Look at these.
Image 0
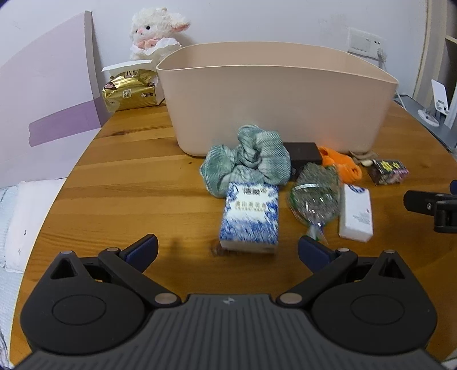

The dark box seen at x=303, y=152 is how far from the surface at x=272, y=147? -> about 5.2 cm
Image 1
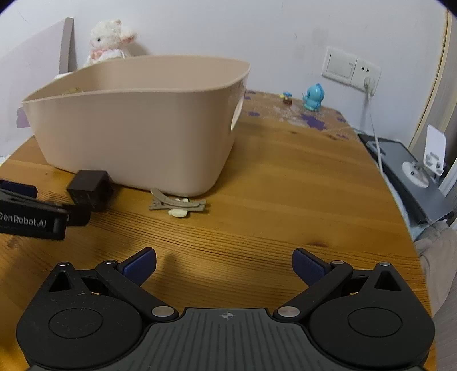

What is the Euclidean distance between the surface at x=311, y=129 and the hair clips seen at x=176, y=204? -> about 31.6 cm
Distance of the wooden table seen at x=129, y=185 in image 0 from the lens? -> about 24.1 cm
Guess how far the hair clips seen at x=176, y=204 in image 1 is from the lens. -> about 20.5 cm
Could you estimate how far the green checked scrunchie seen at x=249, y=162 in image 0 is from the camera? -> about 21.5 cm
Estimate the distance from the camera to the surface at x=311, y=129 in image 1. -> about 38.6 cm
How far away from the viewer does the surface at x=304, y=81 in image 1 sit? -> about 48.8 cm
